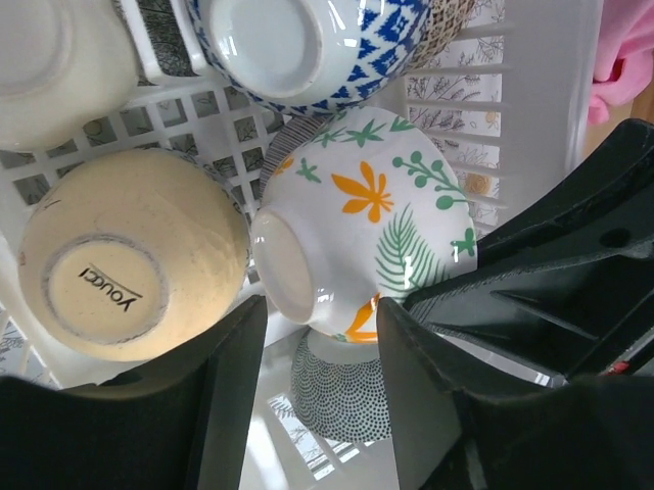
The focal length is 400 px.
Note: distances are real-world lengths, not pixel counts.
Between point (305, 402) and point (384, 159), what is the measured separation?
17.9 cm

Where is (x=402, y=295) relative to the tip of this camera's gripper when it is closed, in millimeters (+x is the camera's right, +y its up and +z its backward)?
(32, 1, -6)

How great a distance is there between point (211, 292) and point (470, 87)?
0.263 meters

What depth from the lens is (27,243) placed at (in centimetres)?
16.5

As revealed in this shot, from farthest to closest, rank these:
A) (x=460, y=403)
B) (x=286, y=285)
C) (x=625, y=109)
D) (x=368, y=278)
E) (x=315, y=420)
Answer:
(x=625, y=109) > (x=315, y=420) > (x=286, y=285) > (x=368, y=278) > (x=460, y=403)

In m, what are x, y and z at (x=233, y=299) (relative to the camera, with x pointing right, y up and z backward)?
(-0.047, -0.024, -0.196)

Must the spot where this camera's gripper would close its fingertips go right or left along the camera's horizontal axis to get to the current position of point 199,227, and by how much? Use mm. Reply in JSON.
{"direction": "left", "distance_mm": 54}

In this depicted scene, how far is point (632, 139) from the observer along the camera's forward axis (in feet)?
0.519

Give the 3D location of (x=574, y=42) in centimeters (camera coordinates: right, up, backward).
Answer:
(11.4, 9.7, -18.2)

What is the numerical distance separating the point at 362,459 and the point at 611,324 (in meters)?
0.177

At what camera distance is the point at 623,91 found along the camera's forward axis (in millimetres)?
388

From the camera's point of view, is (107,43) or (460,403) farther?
(107,43)

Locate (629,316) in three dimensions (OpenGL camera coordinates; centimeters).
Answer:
(11.7, -2.6, -15.4)

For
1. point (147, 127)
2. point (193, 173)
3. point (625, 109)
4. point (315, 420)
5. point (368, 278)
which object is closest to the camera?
point (368, 278)

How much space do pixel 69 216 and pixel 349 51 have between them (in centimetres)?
13.2

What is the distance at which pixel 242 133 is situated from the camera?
25.2 cm

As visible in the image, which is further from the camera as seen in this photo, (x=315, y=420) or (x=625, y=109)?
(x=625, y=109)

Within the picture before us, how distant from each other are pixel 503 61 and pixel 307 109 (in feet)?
0.368

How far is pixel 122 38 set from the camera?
163mm

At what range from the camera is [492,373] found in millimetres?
76

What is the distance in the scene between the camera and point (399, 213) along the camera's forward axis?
0.494 feet

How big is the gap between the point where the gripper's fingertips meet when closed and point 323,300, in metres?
0.009

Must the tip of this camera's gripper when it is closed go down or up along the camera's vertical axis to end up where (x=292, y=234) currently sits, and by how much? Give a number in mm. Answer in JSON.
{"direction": "up", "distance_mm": 25}

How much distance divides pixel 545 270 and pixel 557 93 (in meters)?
0.104

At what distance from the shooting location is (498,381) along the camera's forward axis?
7.0cm

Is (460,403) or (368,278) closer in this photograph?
(460,403)

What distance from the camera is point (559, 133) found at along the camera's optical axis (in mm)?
204
